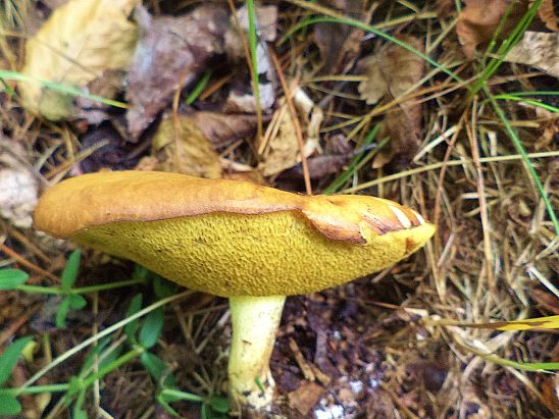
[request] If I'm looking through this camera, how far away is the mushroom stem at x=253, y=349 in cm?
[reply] 11.8
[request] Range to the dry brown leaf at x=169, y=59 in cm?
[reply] 13.7
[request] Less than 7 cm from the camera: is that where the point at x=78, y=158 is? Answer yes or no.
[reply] No
